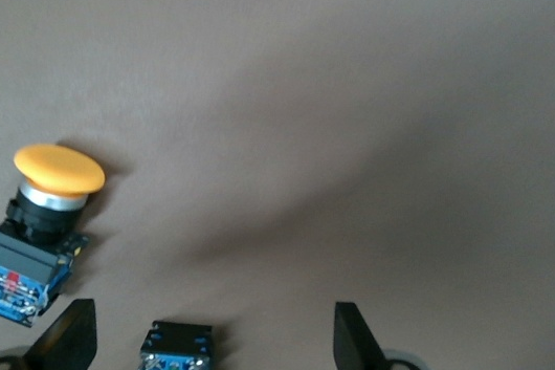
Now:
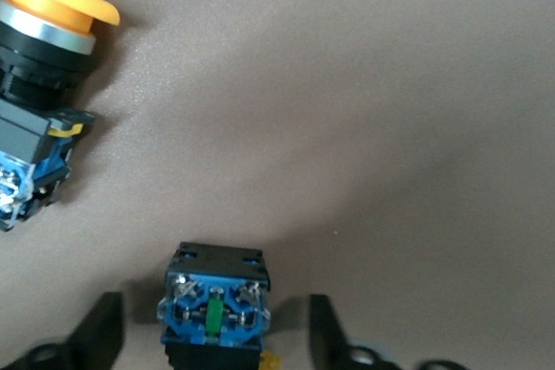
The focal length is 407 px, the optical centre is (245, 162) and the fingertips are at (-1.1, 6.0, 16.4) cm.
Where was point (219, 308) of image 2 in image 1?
out of view
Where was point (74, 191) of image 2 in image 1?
[76, 286]
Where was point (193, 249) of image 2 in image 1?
[160, 329]
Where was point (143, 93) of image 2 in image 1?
[125, 218]
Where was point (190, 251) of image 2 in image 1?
[158, 330]
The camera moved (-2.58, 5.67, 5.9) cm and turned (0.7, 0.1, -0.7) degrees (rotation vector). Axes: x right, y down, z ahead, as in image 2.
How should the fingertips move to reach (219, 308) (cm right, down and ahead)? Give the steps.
Match in image 1: out of view, so can't triangulate
Depth ≈ 13.0 cm
Right of the camera = (x - centre x) × depth / focal length = (219 - 245) × 13.0 / 407 = -0.8 cm
Down from the camera = (y - centre y) × depth / focal length = (308 - 162) × 13.0 / 407 = 4.7 cm
From the fingertips = (right, down, depth) - fingertips = (-0.8, 4.7, 13.0) - (-1.1, 6.0, 16.4) = (0.3, -1.3, -3.4) cm
Between the fingers? maybe
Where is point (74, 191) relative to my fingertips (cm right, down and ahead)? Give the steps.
Match in image 1: (76, 286)
Lens distortion: small
Corrected for the turn = (76, 286) rotated by (-0.7, -0.1, 0.7) degrees = (73, 289)
Shift in y = 289 - 191 = 98 px
Pixels from centre = 289 - 162 = 127 px
Depth = (focal length × move down - pixels from centre × move ahead) / shift = (407 × 5.67 - 127 × 5.9) / 98 = (2307.69 - 749.3) / 98 = 1558.39 / 98 = 15.9 cm
Right of the camera = (x - centre x) × depth / focal length = (74 - 245) × 15.9 / 407 = -6.7 cm
Down from the camera = (y - centre y) × depth / focal length = (191 - 162) × 15.9 / 407 = 1.1 cm
From the fingertips = (right, down, depth) - fingertips = (-6.7, 1.1, 15.9) - (-1.1, 6.0, 16.4) = (-5.6, -4.9, -0.5) cm
Between the fingers? no
